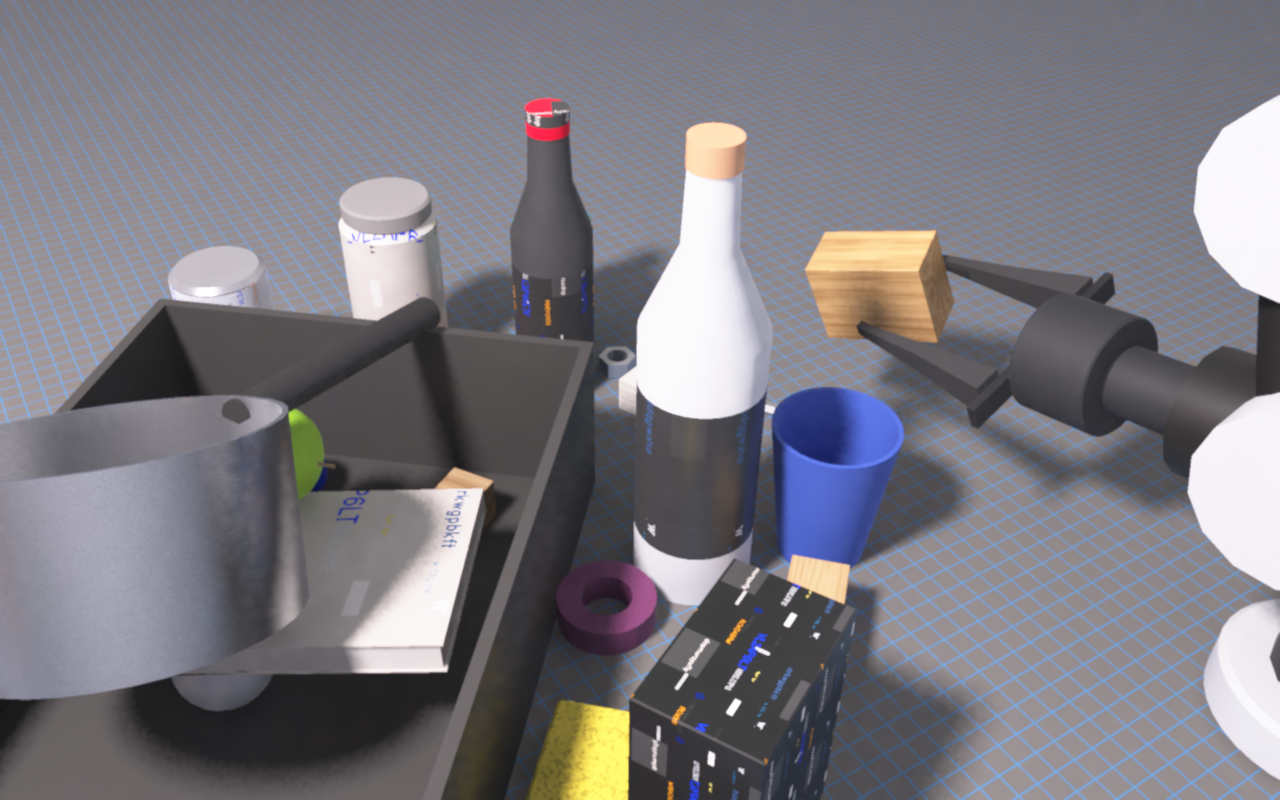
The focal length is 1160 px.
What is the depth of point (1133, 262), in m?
1.086
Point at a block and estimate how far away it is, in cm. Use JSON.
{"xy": [881, 283], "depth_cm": 77.0}
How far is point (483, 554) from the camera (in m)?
0.762
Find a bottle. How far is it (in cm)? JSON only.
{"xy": [701, 385], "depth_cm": 62.9}
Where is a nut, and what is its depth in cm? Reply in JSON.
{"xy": [616, 362], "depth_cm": 92.0}
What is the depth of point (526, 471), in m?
0.821
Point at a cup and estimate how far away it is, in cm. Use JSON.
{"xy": [825, 492], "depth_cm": 70.1}
